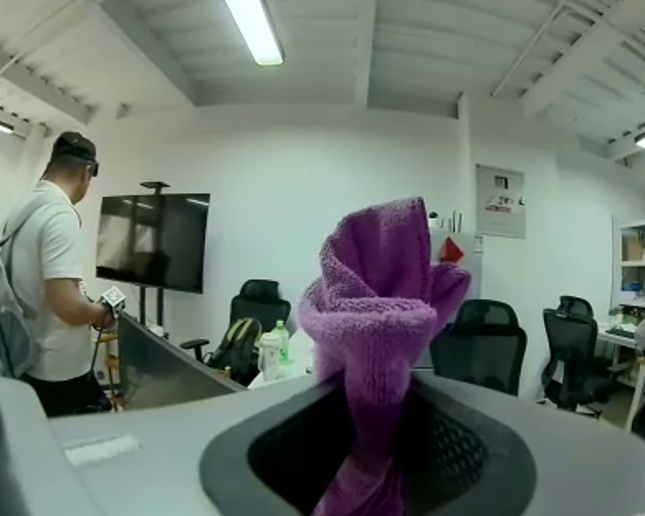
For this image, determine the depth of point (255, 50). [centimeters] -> Approximately 120.2 centimeters.
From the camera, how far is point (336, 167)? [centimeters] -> Around 194.6 centimeters.
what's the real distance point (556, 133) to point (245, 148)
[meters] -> roughly 2.884 meters
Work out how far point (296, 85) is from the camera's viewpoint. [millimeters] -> Somewhere near 1993 millimeters.
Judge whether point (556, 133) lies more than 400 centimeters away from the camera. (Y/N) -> N
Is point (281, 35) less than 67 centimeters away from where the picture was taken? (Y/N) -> N
